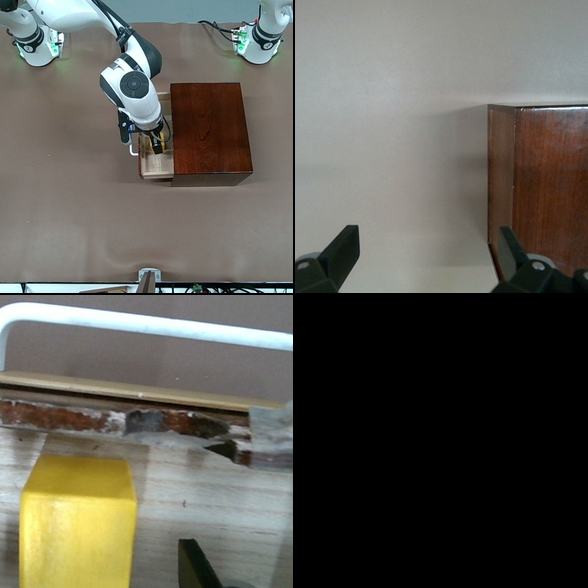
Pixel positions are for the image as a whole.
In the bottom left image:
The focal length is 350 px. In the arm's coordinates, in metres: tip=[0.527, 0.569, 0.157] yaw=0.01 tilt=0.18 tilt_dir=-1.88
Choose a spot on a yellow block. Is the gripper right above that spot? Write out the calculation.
Yellow block: at (76, 526)
Spot straight below the gripper: (75, 546)
Error right in the image: about 0.003 m
Error up in the image: about 0.023 m
Image right, in the arm's axes = (cos(yaw), sin(yaw)) = (cos(0.01), sin(0.01)) = (1.000, 0.010)
Image up, in the arm's axes = (-sin(yaw), cos(yaw)) = (-0.010, 1.000)
Move = error right * image right + error up * image up = 0.003 * (1.000, 0.010) + 0.023 * (-0.010, 1.000) = (0.003, 0.023) m
Goal = tip + move = (0.527, 0.569) + (0.003, 0.023) = (0.530, 0.592) m
Length of the move = sqrt(0.003^2 + 0.023^2) = 0.023 m
Lined up (within 0.02 m)? 0.023 >= 0.02, so no
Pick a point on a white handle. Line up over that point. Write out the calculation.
White handle: at (169, 332)
Spot straight below the gripper: (75, 546)
Error right in the image: about 0.040 m
Error up in the image: about 0.097 m
Image right, in the arm's axes = (cos(yaw), sin(yaw)) = (cos(0.01), sin(0.01)) = (1.000, 0.010)
Image up, in the arm's axes = (-sin(yaw), cos(yaw)) = (-0.010, 1.000)
Move = error right * image right + error up * image up = 0.040 * (1.000, 0.010) + 0.097 * (-0.010, 1.000) = (0.039, 0.097) m
Goal = tip + move = (0.527, 0.569) + (0.039, 0.097) = (0.566, 0.666) m
Length of the move = sqrt(0.039^2 + 0.097^2) = 0.105 m
Lined up already (within 0.02 m)? 0.105 >= 0.02, so no
